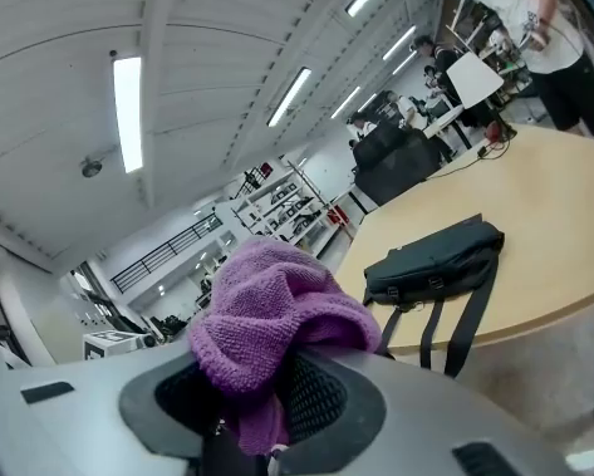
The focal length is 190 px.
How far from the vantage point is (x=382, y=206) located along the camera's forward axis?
1178 mm

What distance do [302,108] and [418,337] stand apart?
4.997 metres

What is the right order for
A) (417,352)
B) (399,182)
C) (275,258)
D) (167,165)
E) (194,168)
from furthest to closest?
(194,168) → (167,165) → (399,182) → (417,352) → (275,258)

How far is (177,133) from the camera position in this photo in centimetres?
207.2

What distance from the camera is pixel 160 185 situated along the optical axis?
8.412ft

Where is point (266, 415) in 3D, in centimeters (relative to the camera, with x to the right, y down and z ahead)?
(-1.2, 9.7, 7.9)

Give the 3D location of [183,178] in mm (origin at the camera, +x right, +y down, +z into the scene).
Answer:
(-2040, -1125, 3004)

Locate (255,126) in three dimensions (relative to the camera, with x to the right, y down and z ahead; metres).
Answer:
(-0.705, -2.106, 3.202)

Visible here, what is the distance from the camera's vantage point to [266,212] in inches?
151.37

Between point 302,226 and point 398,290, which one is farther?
point 302,226

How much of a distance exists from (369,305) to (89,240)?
12.396ft

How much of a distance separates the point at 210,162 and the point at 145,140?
1.837 metres

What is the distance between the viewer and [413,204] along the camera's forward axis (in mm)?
854

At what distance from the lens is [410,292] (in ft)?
1.309

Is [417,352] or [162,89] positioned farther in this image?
[162,89]

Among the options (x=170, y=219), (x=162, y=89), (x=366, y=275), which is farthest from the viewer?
(x=170, y=219)

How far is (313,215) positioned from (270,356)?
4.460 m

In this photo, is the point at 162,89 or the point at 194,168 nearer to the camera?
the point at 162,89

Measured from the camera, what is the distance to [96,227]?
193.0 centimetres

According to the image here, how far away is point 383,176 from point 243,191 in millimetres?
3576

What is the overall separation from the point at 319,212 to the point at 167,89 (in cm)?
377.6

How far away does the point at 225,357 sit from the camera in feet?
0.221

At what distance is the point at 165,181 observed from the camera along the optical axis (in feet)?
8.527
